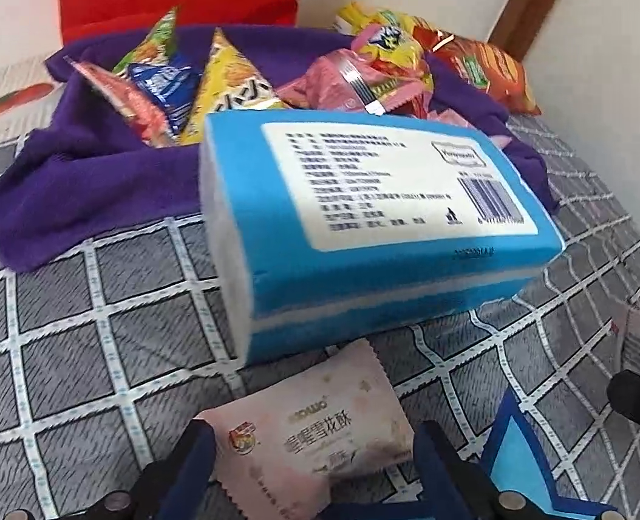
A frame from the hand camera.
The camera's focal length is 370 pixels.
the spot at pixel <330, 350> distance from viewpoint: 15 cm.
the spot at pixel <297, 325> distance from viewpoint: 12 cm.
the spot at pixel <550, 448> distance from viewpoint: 14 cm.
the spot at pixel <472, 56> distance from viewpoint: 37 cm.
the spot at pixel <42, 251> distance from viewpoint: 14 cm.
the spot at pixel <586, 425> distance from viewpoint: 16 cm.
